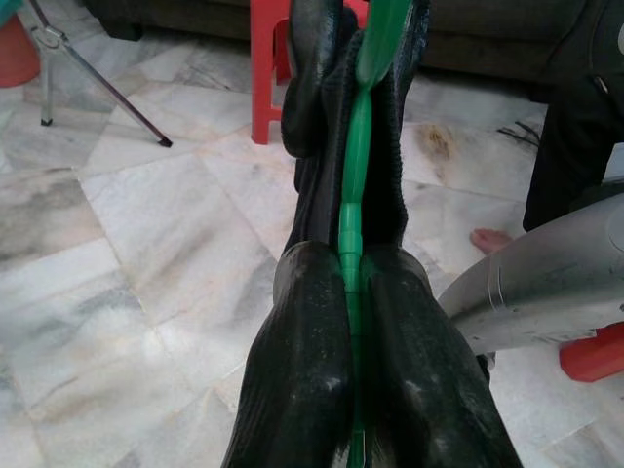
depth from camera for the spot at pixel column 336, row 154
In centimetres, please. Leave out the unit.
9.1
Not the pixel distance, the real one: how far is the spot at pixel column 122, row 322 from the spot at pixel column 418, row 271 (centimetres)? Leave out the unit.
94.0
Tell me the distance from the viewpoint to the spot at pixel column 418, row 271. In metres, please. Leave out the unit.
0.077
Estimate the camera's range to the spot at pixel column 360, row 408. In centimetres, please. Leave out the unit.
7.1
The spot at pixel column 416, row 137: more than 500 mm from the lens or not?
Yes
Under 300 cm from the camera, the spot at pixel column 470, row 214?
Yes
